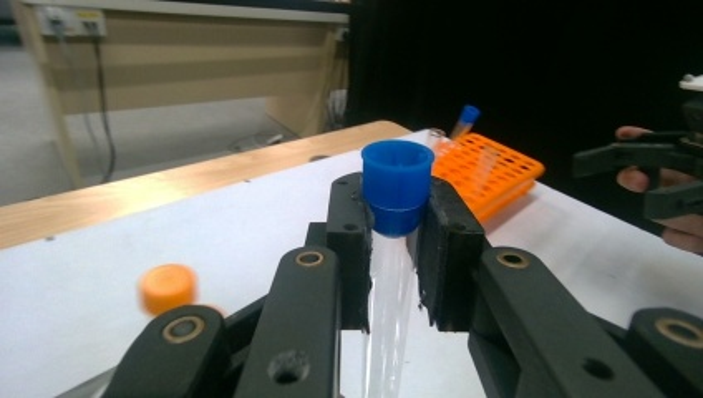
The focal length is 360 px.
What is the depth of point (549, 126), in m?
1.039
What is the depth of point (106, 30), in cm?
120.0
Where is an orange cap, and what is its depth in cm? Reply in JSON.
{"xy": [166, 284], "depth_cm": 14.3}
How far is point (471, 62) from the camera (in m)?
1.207
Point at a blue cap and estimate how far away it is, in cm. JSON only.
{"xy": [397, 174], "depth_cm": 8.8}
